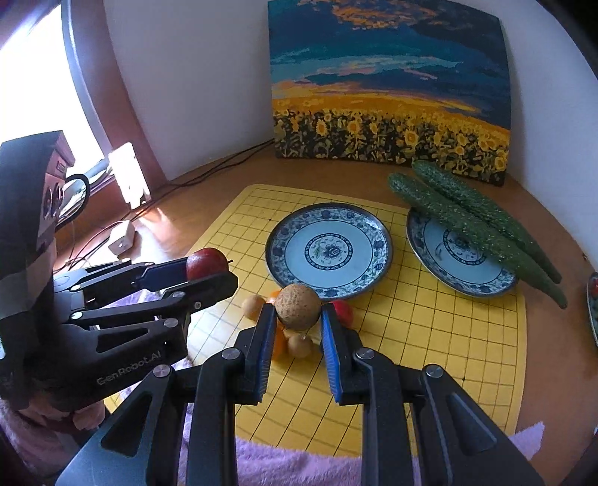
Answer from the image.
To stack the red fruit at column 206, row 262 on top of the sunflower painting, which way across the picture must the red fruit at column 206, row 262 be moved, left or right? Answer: right
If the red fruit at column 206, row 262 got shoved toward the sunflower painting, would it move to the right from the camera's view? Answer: yes
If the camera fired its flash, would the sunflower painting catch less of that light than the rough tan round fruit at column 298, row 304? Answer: yes
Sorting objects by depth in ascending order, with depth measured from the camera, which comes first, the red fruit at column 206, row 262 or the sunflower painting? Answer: the red fruit
